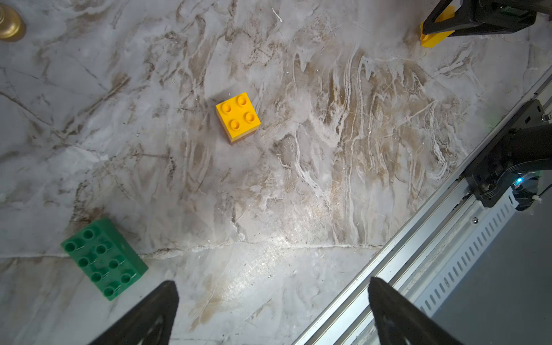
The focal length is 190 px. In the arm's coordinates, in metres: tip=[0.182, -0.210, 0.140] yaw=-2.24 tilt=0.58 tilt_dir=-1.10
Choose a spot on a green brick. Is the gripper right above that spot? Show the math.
Green brick: pixel (105, 258)
Where the gripper would land: (243, 232)
Offset right in the picture ~ -0.125 m
Offset up in the picture ~ -0.011 m
Picture right, in the arm's axes = (cos(yaw), sin(yaw)) = (cos(-2.24), sin(-2.24)) = (-0.620, -0.784)
Picture up, in the arm's axes = (-sin(yaw), cos(yaw)) = (0.784, -0.620)
Move = offset right * picture right + offset up * picture up = -0.125 * (-0.620, -0.784) + (-0.011) * (0.784, -0.620) = (0.069, 0.105) m
Goal = tip + move = (0.182, -0.210) + (0.069, 0.105) = (0.251, -0.105) m
Distance to move = sqrt(0.069**2 + 0.105**2) = 0.126 m
Lined up (within 0.02 m)? 0.126 >= 0.02, so no
